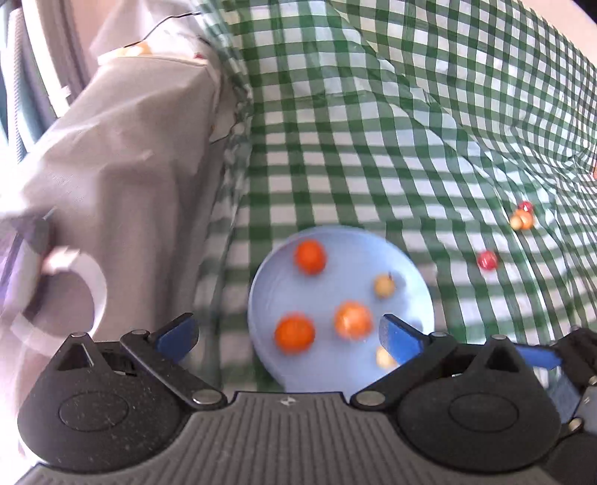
(1) Can you estimate how far the spot at pixel [299, 56] is from the spot at pixel [293, 135] in millimeters? No need to be exact. Digits only.
Solution: 164
(2) Could you check which is nearer to the camera, the spot at pixel [180, 164] or the spot at pixel [293, 135]?
Solution: spot at pixel [180, 164]
(3) Does the spot at pixel [160, 304] fall at a range of less than 90 millimetres from the camera?
Solution: Nope
